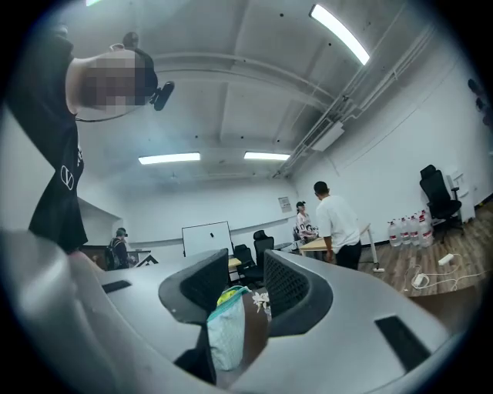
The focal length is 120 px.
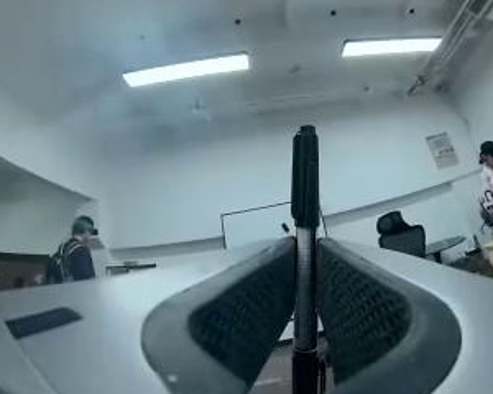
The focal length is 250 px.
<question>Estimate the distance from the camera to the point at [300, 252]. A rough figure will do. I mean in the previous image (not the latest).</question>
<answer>3.3 metres.</answer>
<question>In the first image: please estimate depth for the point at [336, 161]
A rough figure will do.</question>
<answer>2.7 metres.</answer>
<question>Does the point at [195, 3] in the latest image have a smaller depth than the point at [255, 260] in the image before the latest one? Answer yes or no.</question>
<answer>Yes.</answer>
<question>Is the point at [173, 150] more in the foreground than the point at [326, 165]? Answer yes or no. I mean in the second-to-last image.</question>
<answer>Yes.</answer>
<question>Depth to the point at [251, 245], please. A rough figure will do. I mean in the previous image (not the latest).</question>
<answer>3.3 metres.</answer>
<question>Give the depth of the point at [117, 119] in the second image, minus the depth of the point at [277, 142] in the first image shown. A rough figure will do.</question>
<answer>0.6 metres.</answer>
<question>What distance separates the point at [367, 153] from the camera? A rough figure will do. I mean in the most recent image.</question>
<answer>3.2 metres.</answer>
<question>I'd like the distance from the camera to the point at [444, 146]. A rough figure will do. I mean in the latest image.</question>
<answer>3.0 metres.</answer>
